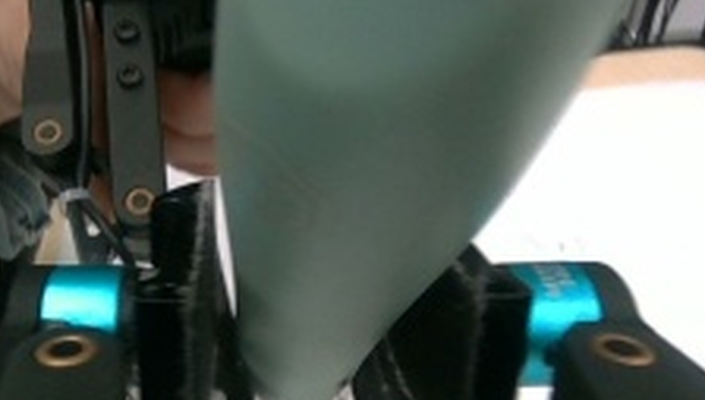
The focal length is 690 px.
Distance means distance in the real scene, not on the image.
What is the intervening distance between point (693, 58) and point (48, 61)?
676 millimetres

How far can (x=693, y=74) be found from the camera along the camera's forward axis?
0.655 m

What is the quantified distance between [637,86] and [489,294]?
1.885 feet

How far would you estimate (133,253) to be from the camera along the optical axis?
124mm

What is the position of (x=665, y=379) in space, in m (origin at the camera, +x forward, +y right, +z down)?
(0.066, 0.027, 0.016)

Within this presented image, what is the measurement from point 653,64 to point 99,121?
63.2 cm

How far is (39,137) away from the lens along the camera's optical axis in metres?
0.122

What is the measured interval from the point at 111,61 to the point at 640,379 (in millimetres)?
109

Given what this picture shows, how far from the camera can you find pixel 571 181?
1.559 feet

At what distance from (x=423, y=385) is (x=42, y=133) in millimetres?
84

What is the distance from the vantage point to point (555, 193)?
46.2cm

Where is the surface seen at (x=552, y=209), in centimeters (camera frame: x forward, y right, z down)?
(44.9, 12.0, 0.6)

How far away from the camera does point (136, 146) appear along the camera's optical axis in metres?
0.127

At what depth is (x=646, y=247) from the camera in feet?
1.375

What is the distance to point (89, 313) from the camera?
0.241 feet

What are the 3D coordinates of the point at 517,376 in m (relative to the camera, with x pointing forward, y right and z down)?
(0.080, 0.018, 0.020)

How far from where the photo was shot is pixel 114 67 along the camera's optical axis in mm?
132
